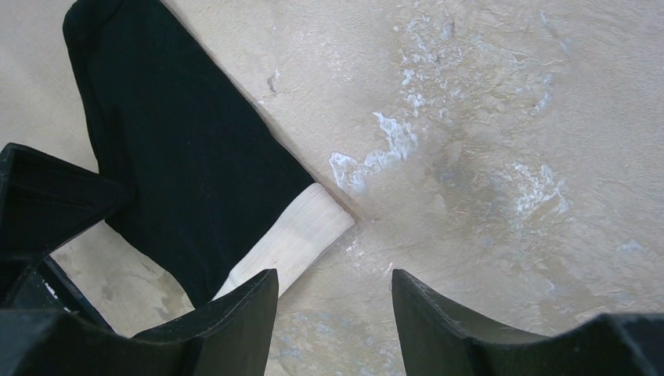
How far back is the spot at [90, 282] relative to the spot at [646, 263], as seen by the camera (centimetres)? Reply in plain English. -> The range offset of the spot at [90, 282] beyond the spot at [646, 263] is 12.4 cm.
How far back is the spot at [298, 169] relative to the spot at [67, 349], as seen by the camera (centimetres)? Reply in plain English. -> The range offset of the spot at [298, 169] beyond the spot at [67, 349] is 18.3 cm.
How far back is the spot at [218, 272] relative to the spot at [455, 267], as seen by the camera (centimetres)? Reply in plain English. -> The range offset of the spot at [218, 272] beyond the spot at [455, 267] is 4.2 cm.
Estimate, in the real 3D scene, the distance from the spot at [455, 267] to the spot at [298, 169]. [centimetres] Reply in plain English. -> The Euclidean distance from the spot at [455, 267] to the spot at [298, 169] measures 11.4 cm.
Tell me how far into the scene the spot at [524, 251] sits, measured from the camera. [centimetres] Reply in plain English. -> The spot at [524, 251] lies at roughly 19.0 cm from the camera.
